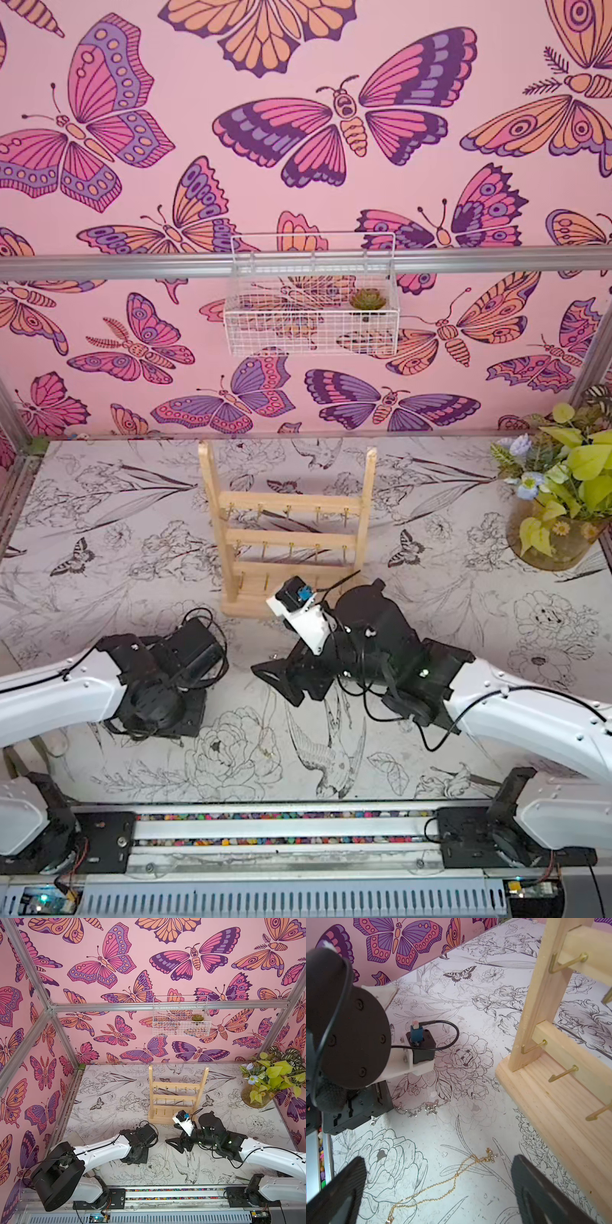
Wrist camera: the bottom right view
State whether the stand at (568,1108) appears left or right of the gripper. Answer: right
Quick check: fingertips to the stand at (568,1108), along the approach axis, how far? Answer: approximately 11.4cm
